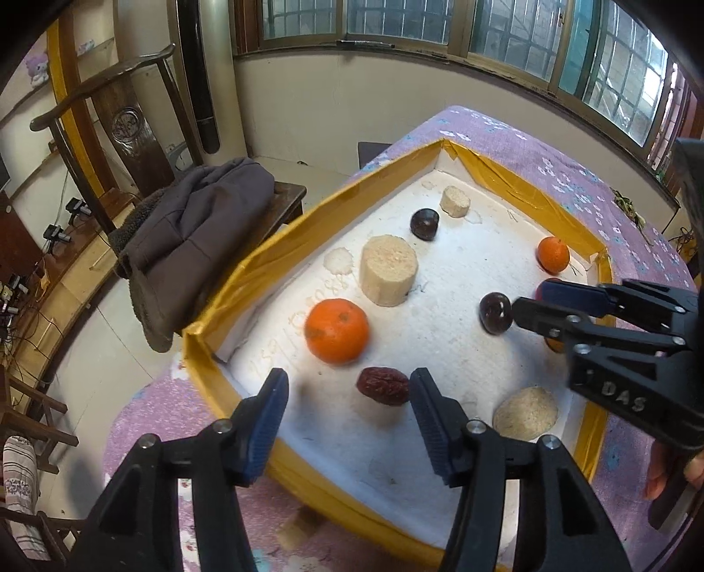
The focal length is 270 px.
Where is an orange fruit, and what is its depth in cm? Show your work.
Position in the image: (335, 328)
Endpoints: (308, 314), (364, 347)
Size in pixels = sqrt((364 - 308)**2 + (347 - 314)**2) = 65 px
Physical size ~ 3.3 cm
Distance from the camera = focal length * physical size / size in pixels = 270 * 3.3 / 65 = 13.7 cm
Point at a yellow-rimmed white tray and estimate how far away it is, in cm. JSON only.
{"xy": [350, 455], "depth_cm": 12.4}
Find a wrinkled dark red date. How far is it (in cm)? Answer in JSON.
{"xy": [382, 384], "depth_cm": 13.2}
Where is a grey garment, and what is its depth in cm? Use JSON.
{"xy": [181, 247], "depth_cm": 47.5}
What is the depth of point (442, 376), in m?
0.150
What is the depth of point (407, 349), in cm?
15.8
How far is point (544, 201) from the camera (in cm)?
21.7
